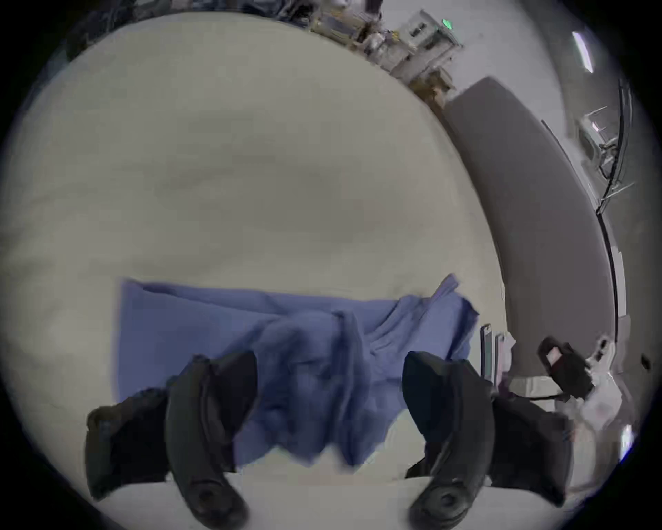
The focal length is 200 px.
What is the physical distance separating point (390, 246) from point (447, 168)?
547mm

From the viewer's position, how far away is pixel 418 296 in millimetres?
267

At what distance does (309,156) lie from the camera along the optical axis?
0.21 m

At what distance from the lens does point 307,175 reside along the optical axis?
7.98 inches

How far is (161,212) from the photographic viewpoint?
0.12 metres

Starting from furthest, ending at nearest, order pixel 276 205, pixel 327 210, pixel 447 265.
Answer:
pixel 447 265
pixel 327 210
pixel 276 205

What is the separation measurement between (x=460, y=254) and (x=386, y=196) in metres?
0.28

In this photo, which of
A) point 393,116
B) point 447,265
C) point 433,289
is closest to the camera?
point 433,289

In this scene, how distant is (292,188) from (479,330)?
0.53 metres

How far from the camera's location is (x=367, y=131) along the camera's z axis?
303 millimetres

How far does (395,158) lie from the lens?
334mm

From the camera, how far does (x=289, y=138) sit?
200 millimetres

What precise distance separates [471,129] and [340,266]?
1130 millimetres

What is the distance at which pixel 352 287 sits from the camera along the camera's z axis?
20.4 centimetres

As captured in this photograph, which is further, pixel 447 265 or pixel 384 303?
pixel 447 265

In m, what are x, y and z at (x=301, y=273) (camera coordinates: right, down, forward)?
(-0.027, 0.007, 0.177)

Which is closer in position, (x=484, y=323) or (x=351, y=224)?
(x=351, y=224)

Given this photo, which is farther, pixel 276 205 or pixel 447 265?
pixel 447 265

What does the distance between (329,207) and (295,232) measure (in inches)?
2.11

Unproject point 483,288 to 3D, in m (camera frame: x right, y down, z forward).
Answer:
(0.461, 0.070, 0.474)

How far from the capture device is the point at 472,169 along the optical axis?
0.71 metres

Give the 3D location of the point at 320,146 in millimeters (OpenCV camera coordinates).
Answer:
(-13, -155, 225)

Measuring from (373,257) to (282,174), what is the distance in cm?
14.1
